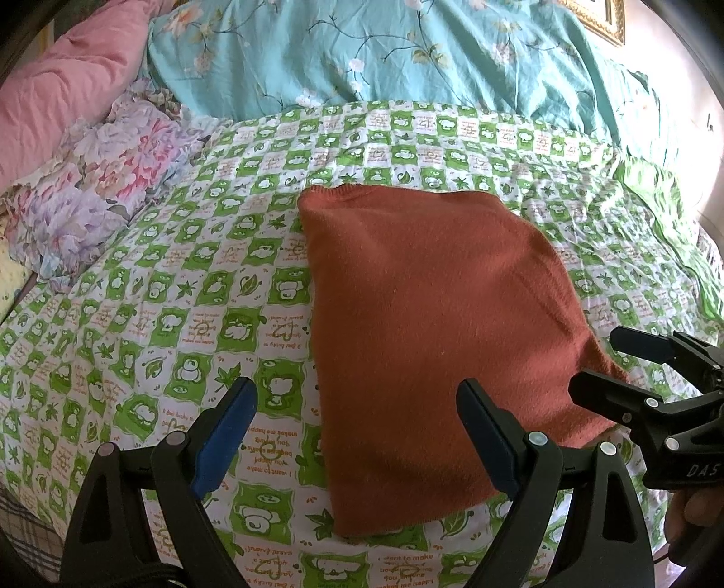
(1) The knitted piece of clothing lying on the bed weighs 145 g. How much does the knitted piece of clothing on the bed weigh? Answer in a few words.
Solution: 145 g
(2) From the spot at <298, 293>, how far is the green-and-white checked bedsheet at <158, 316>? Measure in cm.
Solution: roughly 15.1 centimetres
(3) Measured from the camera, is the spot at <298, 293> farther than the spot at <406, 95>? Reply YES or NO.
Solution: NO
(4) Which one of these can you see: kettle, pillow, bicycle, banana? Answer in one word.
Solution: Pillow
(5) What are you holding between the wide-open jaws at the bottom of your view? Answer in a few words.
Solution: Nothing
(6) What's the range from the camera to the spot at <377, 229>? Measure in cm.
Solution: roughly 22.9 centimetres
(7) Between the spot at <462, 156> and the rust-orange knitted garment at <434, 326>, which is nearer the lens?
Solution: the rust-orange knitted garment at <434, 326>
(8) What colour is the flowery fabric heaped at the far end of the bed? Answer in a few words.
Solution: Turquoise blue
